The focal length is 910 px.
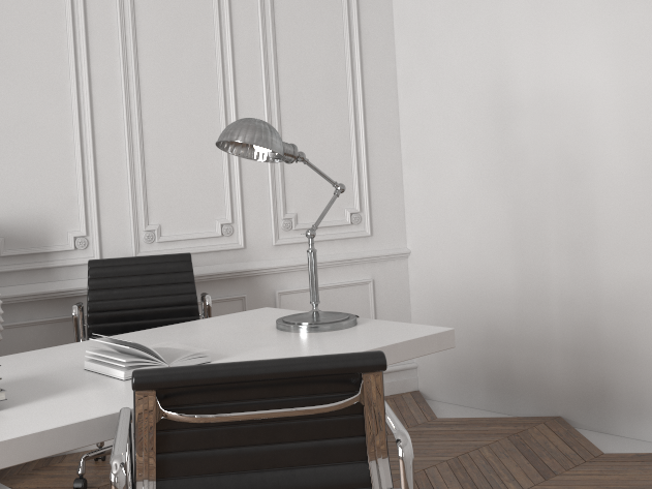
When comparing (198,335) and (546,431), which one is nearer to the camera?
(198,335)

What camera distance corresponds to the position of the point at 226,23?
4594 mm

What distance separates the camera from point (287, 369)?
169 cm

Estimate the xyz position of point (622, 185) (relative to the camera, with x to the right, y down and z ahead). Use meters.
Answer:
(1.33, -0.27, 4.23)

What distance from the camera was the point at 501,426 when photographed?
4466 mm

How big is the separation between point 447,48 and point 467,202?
0.82m

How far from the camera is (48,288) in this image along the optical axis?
420cm

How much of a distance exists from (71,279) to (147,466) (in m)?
2.71

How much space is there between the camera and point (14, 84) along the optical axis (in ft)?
13.5

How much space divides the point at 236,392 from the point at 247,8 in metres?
3.29

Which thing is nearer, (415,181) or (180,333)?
(180,333)

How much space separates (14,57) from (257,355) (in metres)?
2.27

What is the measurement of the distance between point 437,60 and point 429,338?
244 centimetres

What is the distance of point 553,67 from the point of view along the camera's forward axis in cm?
441

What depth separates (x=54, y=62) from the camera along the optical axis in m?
4.20

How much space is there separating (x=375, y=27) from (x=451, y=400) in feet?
6.82

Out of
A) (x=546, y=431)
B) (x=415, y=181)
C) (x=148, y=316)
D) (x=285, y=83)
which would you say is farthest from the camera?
(x=415, y=181)

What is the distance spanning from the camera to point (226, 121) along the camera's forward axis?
4629 millimetres

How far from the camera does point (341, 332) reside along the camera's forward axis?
2925 mm

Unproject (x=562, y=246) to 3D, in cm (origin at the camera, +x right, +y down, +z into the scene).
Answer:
(113, 1, 448)

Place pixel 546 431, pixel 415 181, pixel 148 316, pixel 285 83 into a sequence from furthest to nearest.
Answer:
pixel 415 181 > pixel 285 83 > pixel 546 431 > pixel 148 316

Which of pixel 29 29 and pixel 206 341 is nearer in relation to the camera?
pixel 206 341

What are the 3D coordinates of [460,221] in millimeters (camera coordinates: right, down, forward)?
(705, -123, 4901)
